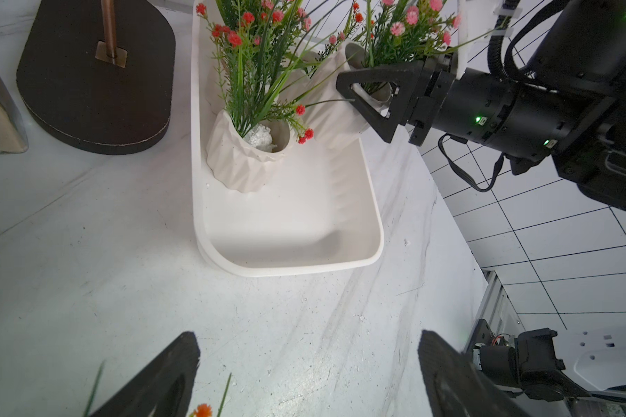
Q: Gripper pointing at the flower pot at pixel (242,165) with under 30 mm of offset from its axis? Yes or no?
A: No.
Q: What is the separation between the fingertips and the potted gypsophila at pixel (249,73)? In mm, please. No need to be exact. Answer in a sentence.
A: The separation between the fingertips and the potted gypsophila at pixel (249,73) measures 217 mm.
Q: How much farther forward along the gripper's pointing direction is the flower pot at pixel (242,165) than the fingertips? In mm, please. No need to be exact. Answer in a sentence.
A: The remaining forward travel before the fingers are even with the flower pot at pixel (242,165) is 191 mm.
